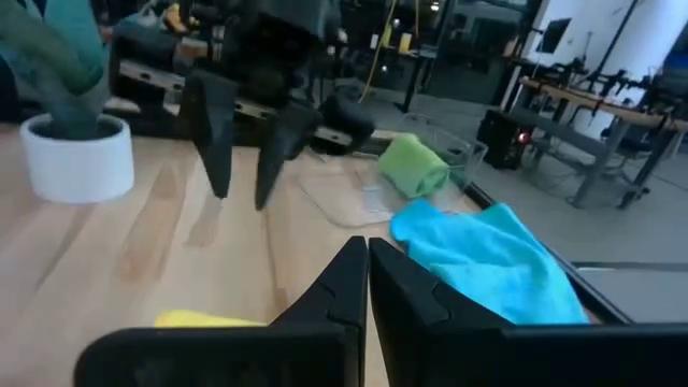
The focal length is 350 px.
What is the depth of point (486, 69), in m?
4.478
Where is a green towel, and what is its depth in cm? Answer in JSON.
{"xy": [412, 166], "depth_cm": 52.7}
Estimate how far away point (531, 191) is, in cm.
313.0
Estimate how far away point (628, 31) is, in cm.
349.0
